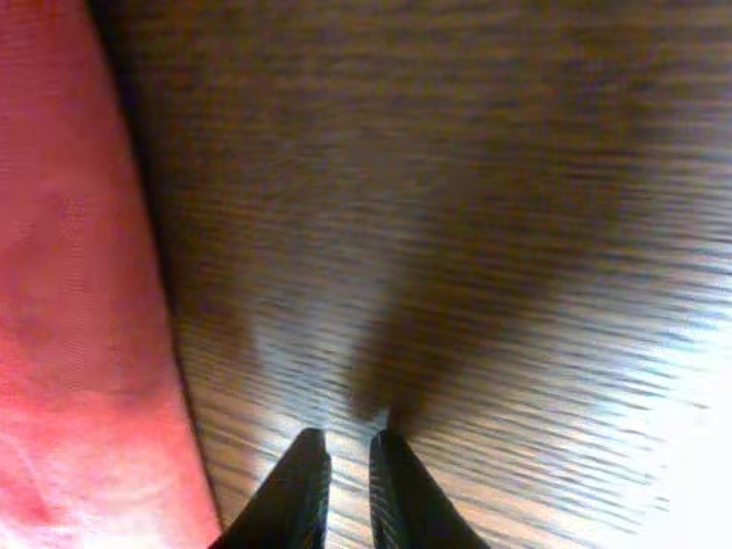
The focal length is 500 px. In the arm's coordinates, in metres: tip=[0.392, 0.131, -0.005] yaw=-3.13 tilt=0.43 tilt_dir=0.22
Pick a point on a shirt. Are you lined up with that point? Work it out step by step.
Shirt: pixel (3, 275)
Spot straight below the gripper: (356, 437)
Offset right in the image ≈ -0.065 m
Offset up in the image ≈ 0.031 m
Image right, in the arm's axes = (cos(yaw), sin(yaw)) = (cos(-3.13), sin(-3.13)) = (-1.000, -0.012)
Image up, in the arm's axes = (-sin(yaw), cos(yaw)) = (0.012, -1.000)
Move = offset right × image right + offset up × image up = -0.065 × (-1.000, -0.012) + 0.031 × (0.012, -1.000) = (0.065, -0.030) m
New position = tip + move = (0.392, 0.131) + (0.065, -0.030) = (0.457, 0.101) m
Length of the move = √(0.065² + (-0.030)²) = 0.072 m
Lined up (within 0.02 m)? 0.072 ≥ 0.02, so no
